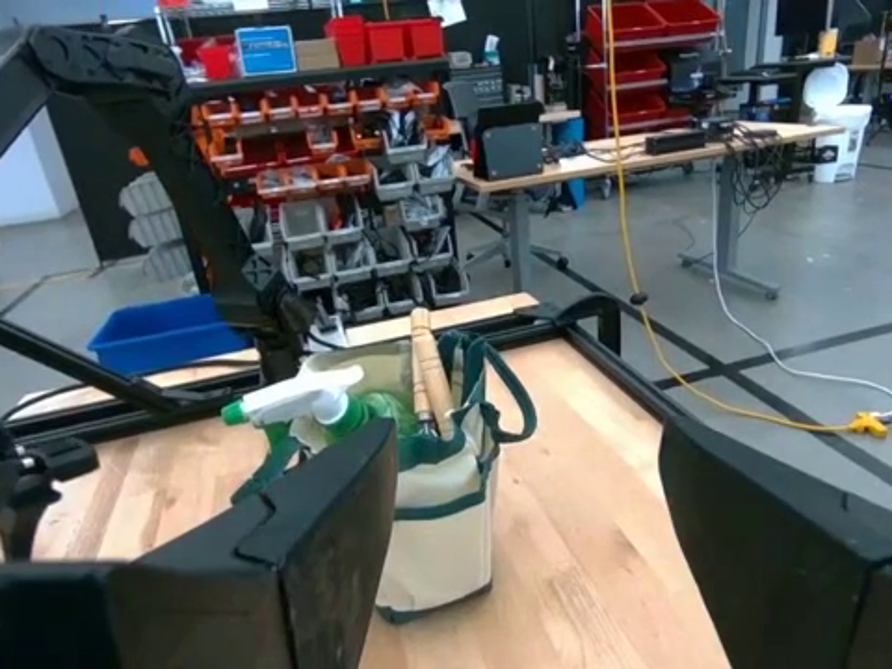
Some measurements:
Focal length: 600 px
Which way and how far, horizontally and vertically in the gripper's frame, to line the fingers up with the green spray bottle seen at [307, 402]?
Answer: Left by 118 mm, down by 126 mm.
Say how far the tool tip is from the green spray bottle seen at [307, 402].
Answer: Roughly 316 mm.
